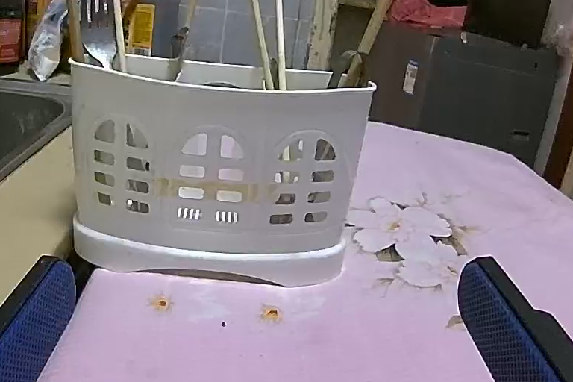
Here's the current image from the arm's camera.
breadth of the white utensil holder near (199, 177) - 6.8 in
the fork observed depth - 11.1 in
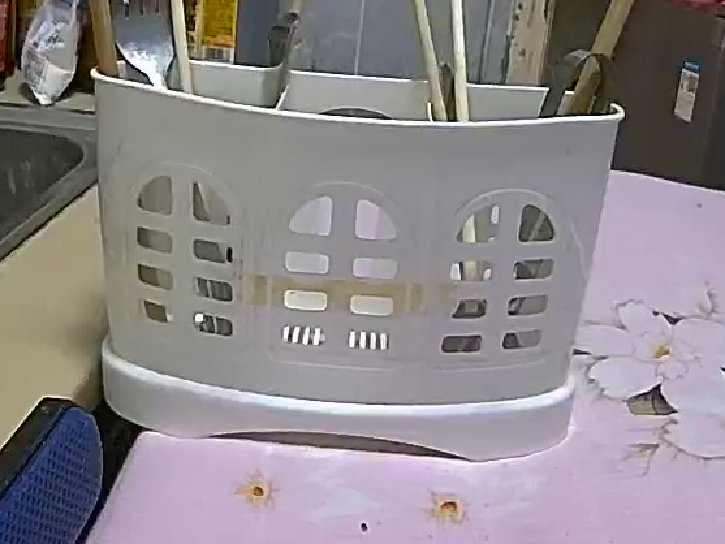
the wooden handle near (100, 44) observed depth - 10.4 in
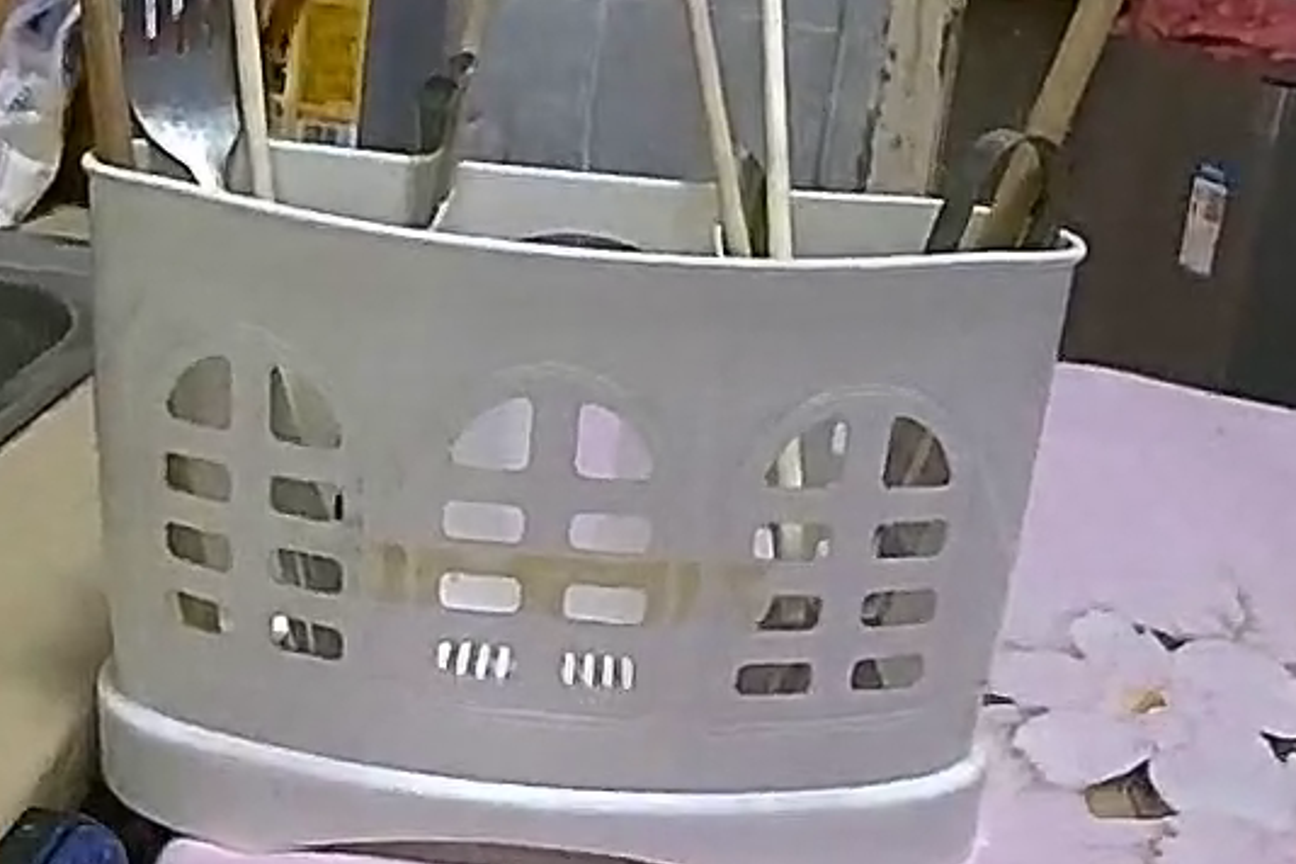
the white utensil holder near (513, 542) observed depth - 10.0 in
